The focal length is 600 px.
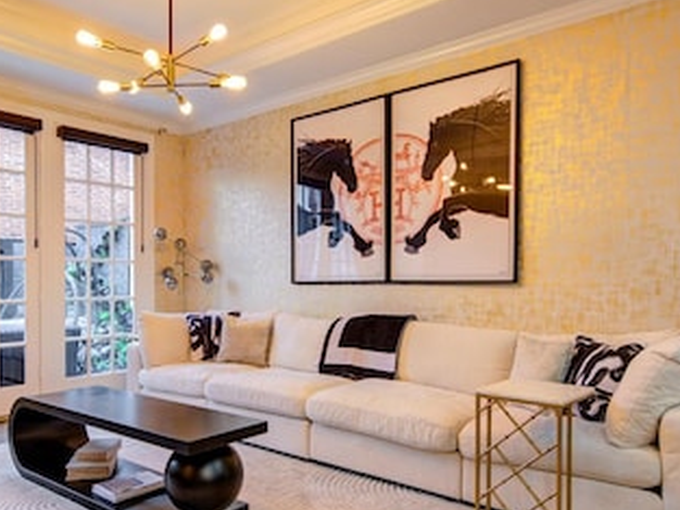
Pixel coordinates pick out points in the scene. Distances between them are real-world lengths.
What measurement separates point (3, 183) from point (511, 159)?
3.69m

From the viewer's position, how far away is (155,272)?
18.2 feet

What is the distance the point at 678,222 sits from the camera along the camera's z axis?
3234 mm

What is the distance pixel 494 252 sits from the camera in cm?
382

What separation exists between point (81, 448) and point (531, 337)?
8.17ft

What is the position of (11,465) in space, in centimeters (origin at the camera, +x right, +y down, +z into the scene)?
(-189, 121, 326)

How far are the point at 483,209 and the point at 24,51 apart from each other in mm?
3249

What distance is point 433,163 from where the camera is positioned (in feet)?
13.4

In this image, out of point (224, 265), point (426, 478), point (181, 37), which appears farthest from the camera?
point (224, 265)

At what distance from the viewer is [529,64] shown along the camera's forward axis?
3728mm

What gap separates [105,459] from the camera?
2911 millimetres

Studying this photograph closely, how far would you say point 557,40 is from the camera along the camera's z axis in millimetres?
3625

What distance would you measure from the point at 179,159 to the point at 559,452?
4.52 metres

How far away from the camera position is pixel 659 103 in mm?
3306

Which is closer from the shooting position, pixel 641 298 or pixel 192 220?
pixel 641 298

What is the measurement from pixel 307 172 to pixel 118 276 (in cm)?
200

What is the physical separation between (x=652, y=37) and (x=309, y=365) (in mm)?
2834

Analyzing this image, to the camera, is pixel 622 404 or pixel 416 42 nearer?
pixel 622 404

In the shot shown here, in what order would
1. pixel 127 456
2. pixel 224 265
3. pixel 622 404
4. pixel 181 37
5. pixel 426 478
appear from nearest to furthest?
pixel 622 404 < pixel 426 478 < pixel 127 456 < pixel 181 37 < pixel 224 265

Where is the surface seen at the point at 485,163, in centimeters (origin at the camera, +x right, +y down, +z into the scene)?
(89, -57, 385)

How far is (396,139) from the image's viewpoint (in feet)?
14.1

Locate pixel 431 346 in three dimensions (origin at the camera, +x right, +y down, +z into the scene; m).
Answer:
(0.55, 0.57, 3.79)

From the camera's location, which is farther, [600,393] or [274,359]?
[274,359]
